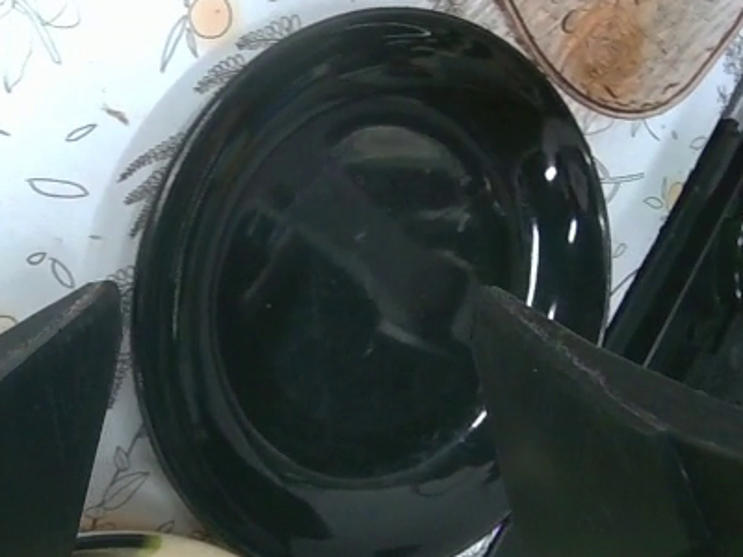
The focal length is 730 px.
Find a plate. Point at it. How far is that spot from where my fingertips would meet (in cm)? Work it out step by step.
Where the fingertips would meet: pixel (294, 303), depth ≈ 14.9 cm
Plate: pixel (392, 162), depth ≈ 19.8 cm
Ahead = object depth - fingertip depth = 19.8 - 14.9 = 4.9 cm
Right of the fingertips ≈ 2.6 cm
Down from the fingertips ≈ -3.2 cm
Straight-line distance = sqrt(ahead^2 + right^2 + down^2) = sqrt(4.9^2 + 2.6^2 + (-3.2)^2) = 6.4 cm
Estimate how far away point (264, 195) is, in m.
0.18
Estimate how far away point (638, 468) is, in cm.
7.6
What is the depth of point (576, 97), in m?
0.23
